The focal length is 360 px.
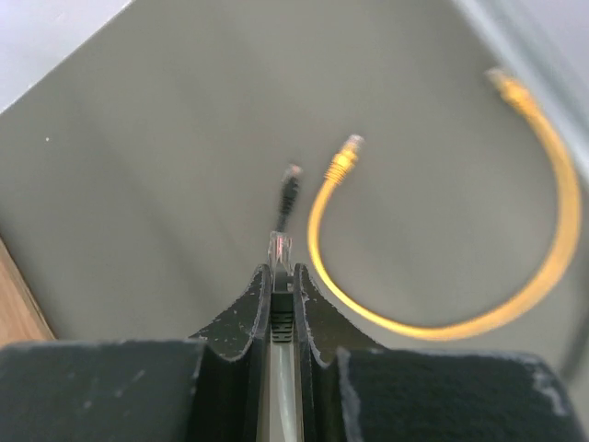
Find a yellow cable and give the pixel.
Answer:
(442, 332)

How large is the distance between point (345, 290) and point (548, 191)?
0.565ft

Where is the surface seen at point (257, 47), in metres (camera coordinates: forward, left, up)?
(0.324, 0.034, 0.159)

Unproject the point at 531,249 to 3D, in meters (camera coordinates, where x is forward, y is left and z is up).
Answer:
(0.271, -0.180, -0.019)

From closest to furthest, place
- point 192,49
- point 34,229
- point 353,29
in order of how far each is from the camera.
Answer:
point 353,29 → point 192,49 → point 34,229

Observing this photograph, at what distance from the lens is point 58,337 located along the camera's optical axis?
1.202 ft

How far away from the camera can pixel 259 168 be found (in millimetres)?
321

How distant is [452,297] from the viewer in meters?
0.28

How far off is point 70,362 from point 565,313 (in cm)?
32.6

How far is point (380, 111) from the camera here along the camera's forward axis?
29.8cm

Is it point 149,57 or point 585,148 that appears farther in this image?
point 149,57

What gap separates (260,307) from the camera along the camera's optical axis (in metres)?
0.10

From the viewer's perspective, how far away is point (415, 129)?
11.48 inches

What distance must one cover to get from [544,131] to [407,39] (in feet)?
0.42

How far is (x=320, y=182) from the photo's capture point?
1.011 ft

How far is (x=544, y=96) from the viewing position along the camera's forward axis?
0.888ft

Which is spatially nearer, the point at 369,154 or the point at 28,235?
the point at 369,154

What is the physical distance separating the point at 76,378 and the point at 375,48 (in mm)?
325
